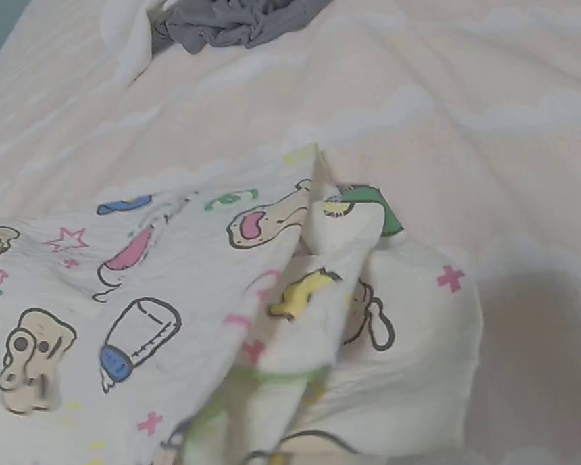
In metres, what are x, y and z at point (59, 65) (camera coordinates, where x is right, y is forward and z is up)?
(-0.308, 0.411, 0.255)

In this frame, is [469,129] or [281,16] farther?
[281,16]

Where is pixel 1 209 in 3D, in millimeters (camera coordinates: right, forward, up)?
(-300, 289, 36)

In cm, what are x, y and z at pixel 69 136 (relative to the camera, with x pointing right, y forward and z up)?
(-20.7, 29.4, 10.3)

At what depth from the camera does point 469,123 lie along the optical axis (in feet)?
0.54

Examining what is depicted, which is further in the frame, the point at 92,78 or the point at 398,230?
the point at 92,78

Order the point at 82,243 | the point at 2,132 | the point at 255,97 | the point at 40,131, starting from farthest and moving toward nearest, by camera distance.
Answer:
the point at 2,132 > the point at 40,131 > the point at 255,97 > the point at 82,243

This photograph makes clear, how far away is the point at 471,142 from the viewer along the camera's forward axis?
0.525 feet

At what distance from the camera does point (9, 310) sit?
14.3 centimetres

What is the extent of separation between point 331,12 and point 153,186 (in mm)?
174

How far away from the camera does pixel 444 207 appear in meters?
0.15

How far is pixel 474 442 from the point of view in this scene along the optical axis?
10.9 cm

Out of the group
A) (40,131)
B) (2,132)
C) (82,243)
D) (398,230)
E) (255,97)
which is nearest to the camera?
(398,230)

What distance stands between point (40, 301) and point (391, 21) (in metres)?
0.26

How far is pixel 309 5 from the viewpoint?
0.796 ft

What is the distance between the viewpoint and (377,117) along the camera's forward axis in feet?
0.59

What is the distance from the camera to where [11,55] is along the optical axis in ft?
2.05

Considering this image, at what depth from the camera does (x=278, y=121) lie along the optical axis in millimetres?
202

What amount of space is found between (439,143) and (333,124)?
53 millimetres

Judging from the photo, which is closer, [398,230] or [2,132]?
[398,230]

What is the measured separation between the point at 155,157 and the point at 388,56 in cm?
15.9

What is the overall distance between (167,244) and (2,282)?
0.329 feet

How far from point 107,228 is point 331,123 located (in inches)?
5.63
